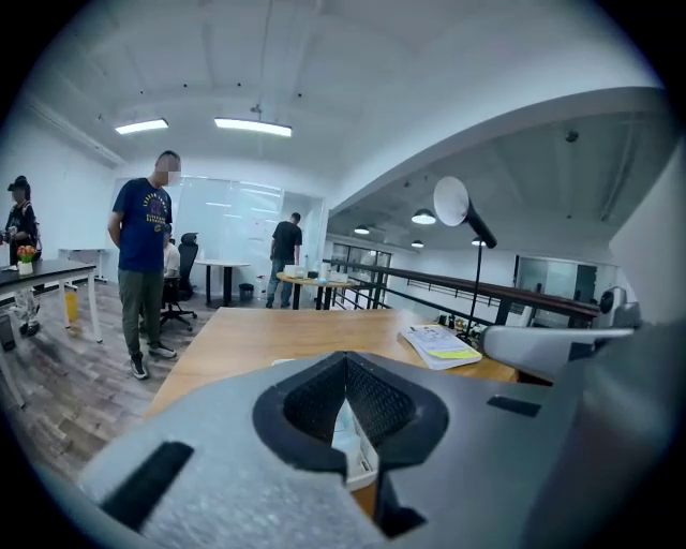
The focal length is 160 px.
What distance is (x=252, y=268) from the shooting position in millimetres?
3193

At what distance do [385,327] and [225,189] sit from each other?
12.717ft

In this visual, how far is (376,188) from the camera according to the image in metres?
2.217

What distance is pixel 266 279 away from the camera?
3316 mm

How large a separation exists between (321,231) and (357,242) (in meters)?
3.672

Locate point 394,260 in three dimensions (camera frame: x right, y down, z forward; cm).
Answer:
(283.5, -71.2, 860.4)

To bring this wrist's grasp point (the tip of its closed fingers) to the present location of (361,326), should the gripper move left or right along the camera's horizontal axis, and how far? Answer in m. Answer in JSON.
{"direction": "right", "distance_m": 0.068}

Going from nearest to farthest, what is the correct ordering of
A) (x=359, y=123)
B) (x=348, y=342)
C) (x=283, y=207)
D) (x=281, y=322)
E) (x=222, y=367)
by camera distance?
(x=222, y=367)
(x=348, y=342)
(x=281, y=322)
(x=359, y=123)
(x=283, y=207)

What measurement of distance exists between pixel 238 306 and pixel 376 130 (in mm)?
3774

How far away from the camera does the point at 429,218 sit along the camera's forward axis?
3103 mm

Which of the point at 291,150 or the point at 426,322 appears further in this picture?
the point at 291,150

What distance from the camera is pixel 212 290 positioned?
2.876 meters

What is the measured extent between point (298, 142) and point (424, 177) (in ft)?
9.776

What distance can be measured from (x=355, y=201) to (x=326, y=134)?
65.12 inches

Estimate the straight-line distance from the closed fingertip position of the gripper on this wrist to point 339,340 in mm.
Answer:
431

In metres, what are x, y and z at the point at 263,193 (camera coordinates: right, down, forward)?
(-1.698, -1.694, 3.049)

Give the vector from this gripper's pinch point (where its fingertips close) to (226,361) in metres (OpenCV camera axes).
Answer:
(-0.282, 0.157, 0.197)

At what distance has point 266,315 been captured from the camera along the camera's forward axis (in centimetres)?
63.0

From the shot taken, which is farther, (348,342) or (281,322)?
(281,322)

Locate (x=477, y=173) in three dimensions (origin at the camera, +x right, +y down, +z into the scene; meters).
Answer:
(2.944, -2.192, 2.610)

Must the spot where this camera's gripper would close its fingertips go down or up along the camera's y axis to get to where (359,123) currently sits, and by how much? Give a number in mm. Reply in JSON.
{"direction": "up", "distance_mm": 2759}

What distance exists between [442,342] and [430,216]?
3268 millimetres

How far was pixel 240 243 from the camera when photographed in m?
3.028

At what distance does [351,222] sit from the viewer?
6.332 metres

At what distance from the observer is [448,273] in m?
6.092

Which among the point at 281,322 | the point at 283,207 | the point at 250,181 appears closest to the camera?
the point at 281,322

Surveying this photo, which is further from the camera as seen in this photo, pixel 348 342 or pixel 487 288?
pixel 487 288
